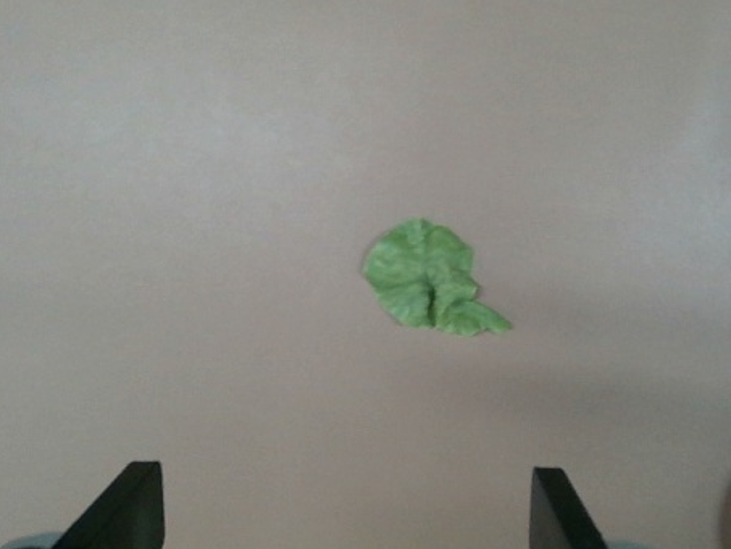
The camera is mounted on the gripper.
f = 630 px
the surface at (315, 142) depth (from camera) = 60.5 centimetres.
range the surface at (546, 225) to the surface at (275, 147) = 27.4 centimetres.
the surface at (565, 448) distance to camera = 62.4 centimetres.
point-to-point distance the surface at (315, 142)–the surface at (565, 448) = 39.2 centimetres.
